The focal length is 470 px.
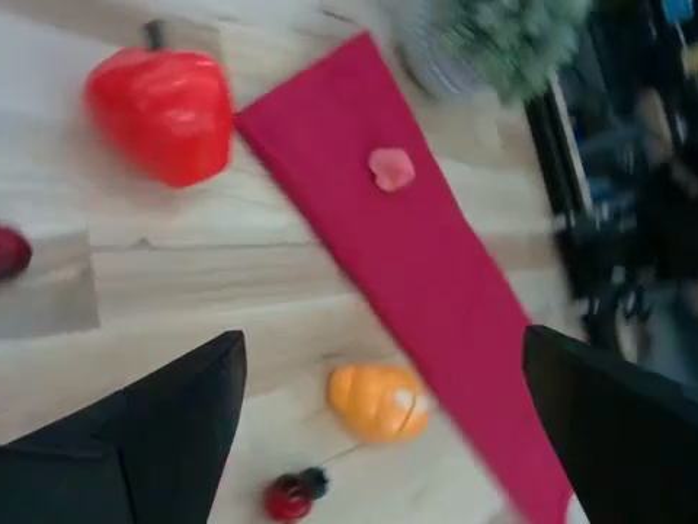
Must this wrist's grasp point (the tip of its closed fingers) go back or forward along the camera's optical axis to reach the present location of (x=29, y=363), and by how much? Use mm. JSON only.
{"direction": "forward", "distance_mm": 56}

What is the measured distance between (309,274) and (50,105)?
149 mm

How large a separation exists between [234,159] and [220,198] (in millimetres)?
27

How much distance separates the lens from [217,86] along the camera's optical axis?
19.3cm

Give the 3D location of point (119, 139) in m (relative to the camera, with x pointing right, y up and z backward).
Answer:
(-0.090, 0.048, -0.183)

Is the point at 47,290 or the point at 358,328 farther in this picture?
the point at 358,328

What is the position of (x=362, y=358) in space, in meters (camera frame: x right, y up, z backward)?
(0.008, -0.060, -0.291)

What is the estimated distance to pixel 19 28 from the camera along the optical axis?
18.9cm

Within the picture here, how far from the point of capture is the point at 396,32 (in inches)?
16.28

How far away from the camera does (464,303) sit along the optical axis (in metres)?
0.386

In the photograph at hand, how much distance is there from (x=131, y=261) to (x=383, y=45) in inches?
11.49

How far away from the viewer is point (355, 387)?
25.5cm

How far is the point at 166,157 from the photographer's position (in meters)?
0.187

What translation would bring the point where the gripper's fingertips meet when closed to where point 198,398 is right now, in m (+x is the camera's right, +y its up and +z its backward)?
(-0.033, -0.003, 0.031)

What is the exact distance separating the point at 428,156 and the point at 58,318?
0.953 feet

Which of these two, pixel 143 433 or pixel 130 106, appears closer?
pixel 143 433

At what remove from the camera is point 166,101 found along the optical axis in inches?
6.93

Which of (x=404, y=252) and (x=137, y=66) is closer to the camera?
(x=137, y=66)

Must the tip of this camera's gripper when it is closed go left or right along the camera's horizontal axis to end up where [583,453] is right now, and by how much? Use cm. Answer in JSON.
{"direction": "right", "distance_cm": 3.4}

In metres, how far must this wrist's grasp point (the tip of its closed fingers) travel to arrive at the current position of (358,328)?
0.187

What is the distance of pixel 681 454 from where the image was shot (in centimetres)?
6.3

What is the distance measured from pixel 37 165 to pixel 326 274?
0.157m

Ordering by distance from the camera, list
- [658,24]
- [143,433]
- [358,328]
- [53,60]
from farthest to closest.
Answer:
1. [658,24]
2. [358,328]
3. [53,60]
4. [143,433]

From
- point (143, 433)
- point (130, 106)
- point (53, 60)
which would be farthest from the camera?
point (53, 60)

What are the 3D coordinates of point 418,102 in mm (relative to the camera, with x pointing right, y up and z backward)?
(60, 139, -415)

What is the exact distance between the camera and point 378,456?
0.925 ft
